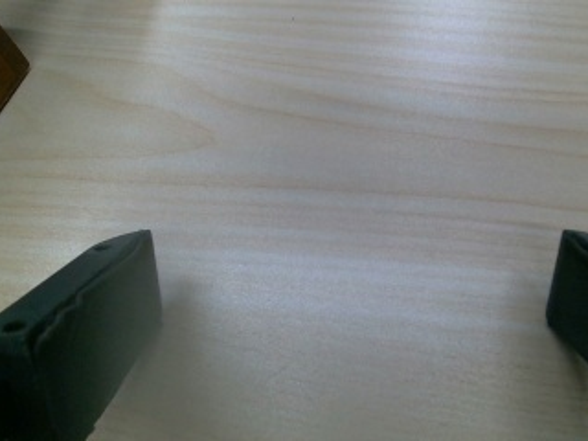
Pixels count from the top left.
the point at 24,245 z distance from camera: 4.3 in
depth of the point at 476,166: 4.5 in
the point at 432,219 depth estimate: 4.2 in
depth reading for the point at 289,397: 3.5 in
d(the point at 230,133, the point at 289,397): 3.0 in
Euclidean distance the point at 24,245 to the point at 304,146: 3.1 in
